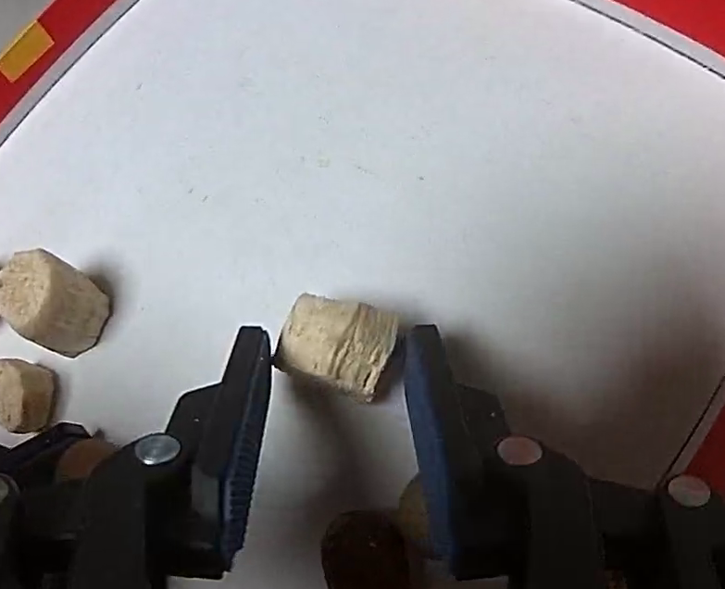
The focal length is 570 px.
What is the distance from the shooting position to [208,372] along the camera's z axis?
0.481 feet

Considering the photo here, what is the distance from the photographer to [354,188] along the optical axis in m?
0.155

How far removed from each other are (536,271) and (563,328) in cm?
1.6

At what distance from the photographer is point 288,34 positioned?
179mm

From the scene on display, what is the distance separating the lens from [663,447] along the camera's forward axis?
117 mm

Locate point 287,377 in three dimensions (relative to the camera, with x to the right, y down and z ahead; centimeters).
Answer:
(-1.9, 2.1, 14.2)

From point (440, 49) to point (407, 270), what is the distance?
0.073 m

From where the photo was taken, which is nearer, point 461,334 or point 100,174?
point 461,334

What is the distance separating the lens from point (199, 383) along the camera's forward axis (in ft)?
0.479

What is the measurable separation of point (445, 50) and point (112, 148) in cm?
11.8

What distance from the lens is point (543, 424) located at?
126 mm

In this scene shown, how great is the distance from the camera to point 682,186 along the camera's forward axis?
0.134 m

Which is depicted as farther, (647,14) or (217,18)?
(217,18)

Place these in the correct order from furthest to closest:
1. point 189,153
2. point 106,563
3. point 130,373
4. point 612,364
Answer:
point 189,153 > point 130,373 > point 612,364 > point 106,563

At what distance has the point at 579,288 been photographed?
0.133m

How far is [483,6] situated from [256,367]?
135mm

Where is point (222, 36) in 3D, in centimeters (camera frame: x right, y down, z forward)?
(-5.0, -9.2, 18.6)

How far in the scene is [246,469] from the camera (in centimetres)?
8.8

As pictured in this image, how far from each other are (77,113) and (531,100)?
165 millimetres

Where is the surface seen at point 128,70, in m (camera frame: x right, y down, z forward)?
(-0.090, -0.083, 0.192)

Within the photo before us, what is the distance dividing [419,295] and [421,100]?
0.059 meters

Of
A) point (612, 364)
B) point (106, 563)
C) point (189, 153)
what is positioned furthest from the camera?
point (189, 153)

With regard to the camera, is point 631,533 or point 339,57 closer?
point 631,533
